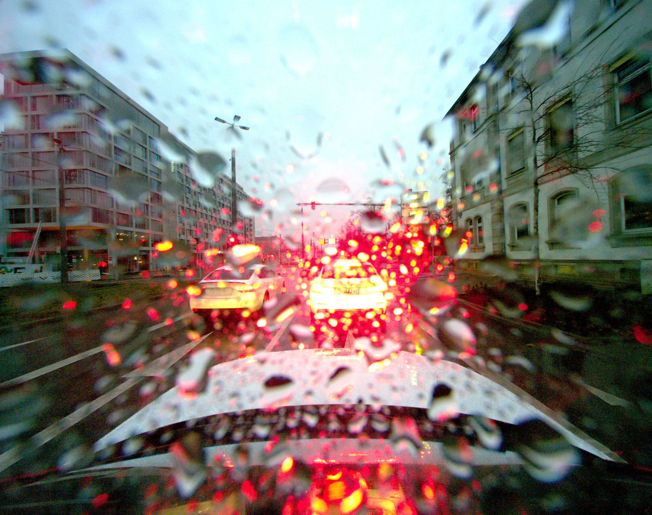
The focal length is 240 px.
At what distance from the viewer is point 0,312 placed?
774 centimetres

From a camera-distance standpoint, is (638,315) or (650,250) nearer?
(638,315)

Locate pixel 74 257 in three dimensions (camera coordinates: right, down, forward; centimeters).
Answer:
(-3669, 20, 3491)

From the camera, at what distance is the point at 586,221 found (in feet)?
30.4

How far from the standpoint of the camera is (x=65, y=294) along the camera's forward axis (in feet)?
44.3

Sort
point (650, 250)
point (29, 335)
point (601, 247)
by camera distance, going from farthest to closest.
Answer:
point (601, 247), point (650, 250), point (29, 335)

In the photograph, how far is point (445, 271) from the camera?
644 inches

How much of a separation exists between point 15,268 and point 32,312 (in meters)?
31.1

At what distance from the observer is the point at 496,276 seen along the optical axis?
45.4 ft

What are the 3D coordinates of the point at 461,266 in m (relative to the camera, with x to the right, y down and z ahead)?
(9.80, 0.75, 18.30)

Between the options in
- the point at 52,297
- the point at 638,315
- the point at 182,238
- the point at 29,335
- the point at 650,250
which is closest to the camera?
the point at 638,315

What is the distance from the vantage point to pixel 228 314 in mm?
5765

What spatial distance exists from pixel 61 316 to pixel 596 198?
17.4 m

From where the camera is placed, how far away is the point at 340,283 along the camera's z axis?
530cm

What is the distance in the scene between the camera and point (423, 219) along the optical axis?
16698 mm

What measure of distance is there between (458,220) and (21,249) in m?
72.2

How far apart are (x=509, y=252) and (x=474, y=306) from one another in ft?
28.8

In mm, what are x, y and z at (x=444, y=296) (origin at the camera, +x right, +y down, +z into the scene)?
(4162, 1473, 8914)

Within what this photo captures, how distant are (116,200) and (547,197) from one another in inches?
2424

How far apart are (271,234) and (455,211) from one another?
37.1 m

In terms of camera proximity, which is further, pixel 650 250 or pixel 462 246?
pixel 462 246

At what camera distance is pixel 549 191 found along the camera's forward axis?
1080 centimetres

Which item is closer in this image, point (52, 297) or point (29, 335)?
point (29, 335)
